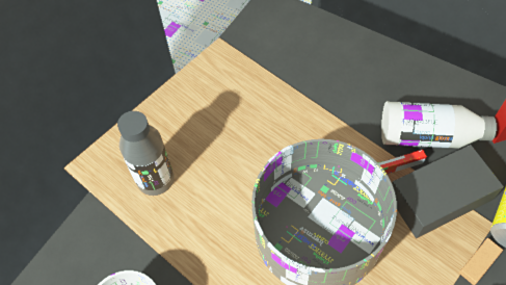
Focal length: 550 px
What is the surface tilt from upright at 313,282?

1 deg

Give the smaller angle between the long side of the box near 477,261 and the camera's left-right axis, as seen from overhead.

44 deg

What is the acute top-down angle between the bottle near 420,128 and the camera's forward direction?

82 deg

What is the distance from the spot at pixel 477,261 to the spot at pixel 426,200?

86 mm

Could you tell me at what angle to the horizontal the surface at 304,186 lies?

0 deg

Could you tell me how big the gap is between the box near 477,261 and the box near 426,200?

37 mm

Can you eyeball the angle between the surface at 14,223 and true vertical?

0 deg

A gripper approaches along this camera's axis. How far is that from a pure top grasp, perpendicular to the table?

31 deg

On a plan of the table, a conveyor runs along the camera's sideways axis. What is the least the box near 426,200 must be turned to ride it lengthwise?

25 deg

